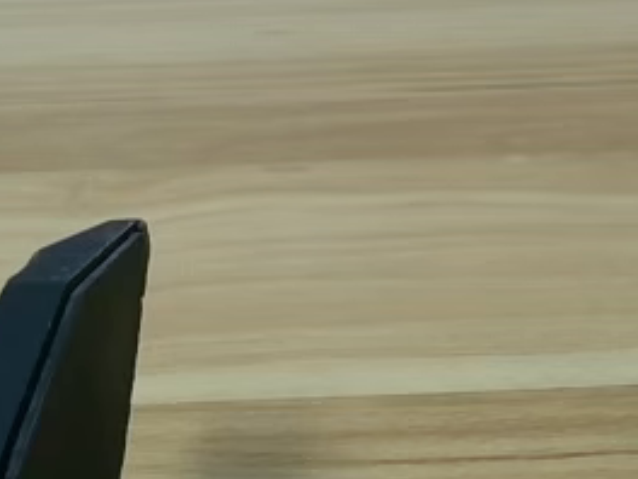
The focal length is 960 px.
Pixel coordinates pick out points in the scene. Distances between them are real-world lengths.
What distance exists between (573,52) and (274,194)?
11.7 cm

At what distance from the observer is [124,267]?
112mm

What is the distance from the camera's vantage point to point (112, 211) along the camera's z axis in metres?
0.21

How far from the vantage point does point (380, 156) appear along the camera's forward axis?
0.756ft

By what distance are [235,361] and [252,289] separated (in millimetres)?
22

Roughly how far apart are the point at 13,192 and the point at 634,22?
0.20m

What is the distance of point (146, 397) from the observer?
163 millimetres

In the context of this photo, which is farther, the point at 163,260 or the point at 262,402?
the point at 163,260

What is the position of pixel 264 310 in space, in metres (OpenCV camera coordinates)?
(-0.010, 0.014, 0.181)

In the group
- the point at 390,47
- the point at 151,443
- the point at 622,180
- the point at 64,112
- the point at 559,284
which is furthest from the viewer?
the point at 390,47

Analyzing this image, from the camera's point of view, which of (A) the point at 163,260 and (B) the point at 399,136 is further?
(B) the point at 399,136

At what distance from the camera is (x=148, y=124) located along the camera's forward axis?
24.7 centimetres

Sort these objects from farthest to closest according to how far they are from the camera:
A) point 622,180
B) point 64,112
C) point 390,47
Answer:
point 390,47
point 64,112
point 622,180

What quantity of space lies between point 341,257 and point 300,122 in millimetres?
62

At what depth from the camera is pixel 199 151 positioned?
0.770ft

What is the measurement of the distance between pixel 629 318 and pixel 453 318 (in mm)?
33

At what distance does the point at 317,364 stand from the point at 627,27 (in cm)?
18.1

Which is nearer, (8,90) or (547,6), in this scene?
(8,90)

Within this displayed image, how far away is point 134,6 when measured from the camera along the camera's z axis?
320mm

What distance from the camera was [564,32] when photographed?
0.964 ft

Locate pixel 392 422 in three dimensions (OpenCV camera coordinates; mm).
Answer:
(12, 30, 156)

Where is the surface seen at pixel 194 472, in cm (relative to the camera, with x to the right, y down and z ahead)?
(-1.9, 3.6, 14.8)

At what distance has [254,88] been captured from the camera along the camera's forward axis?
0.866 ft
